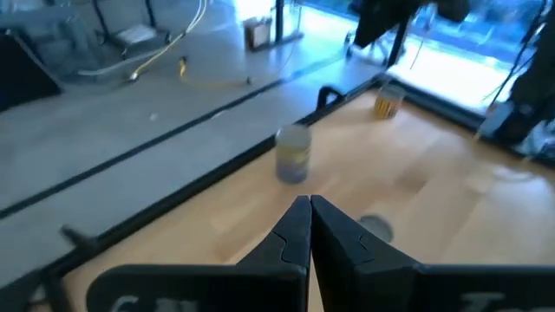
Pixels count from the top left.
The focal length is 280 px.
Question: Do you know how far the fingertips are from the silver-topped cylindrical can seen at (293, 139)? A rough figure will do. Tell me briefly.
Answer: Roughly 41 centimetres.

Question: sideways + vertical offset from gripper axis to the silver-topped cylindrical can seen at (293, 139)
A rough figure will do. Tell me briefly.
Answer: Move 1 centimetre to the right and 9 centimetres down.

